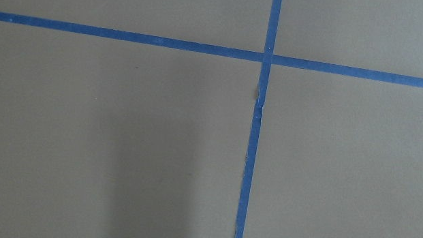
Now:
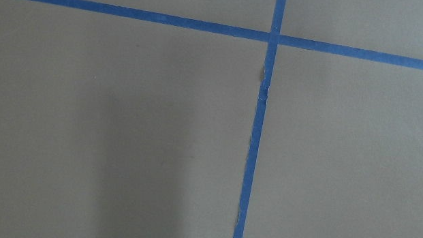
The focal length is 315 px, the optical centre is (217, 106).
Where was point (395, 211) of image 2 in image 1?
[391, 227]
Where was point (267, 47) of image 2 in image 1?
[261, 67]
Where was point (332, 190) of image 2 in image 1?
[328, 206]
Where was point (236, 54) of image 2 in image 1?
[231, 74]
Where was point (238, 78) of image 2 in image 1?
[233, 97]
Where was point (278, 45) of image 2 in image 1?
[272, 64]
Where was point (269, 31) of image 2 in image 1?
[262, 51]
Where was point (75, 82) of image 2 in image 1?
[76, 103]
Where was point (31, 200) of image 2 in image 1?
[35, 217]
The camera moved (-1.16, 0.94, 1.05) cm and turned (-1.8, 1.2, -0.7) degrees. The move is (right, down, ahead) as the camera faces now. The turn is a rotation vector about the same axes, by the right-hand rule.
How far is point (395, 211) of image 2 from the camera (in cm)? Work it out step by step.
In image 1: (391, 227)
Lens distortion: small
Without the rotation = (391, 227) rotated by (1.8, -1.2, 0.7) degrees = (379, 217)
Disparity in x = 379 − 395 = -16 px
Pixels from centre = 379 − 217 = 162 px
Depth = (focal length × move right − pixels from centre × move ahead) ÷ disparity = (315 × (-1.16) − 162 × 1.05) ÷ (-16) = (-365.4 − 170.1) ÷ (-16) = -535.5 ÷ (-16) = 33.5 cm
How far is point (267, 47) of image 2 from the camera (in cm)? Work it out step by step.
In image 1: (261, 67)
Lens distortion: small
Without the rotation = (261, 67) rotated by (1.8, -1.2, 0.7) degrees = (255, 58)
Disparity in x = 255 − 267 = -12 px
Pixels from centre = 255 − 217 = 38 px
Depth = (focal length × move right − pixels from centre × move ahead) ÷ disparity = (315 × (-1.16) − 38 × 1.05) ÷ (-12) = (-365.4 − 39.9) ÷ (-12) = -405.3 ÷ (-12) = 33.8 cm
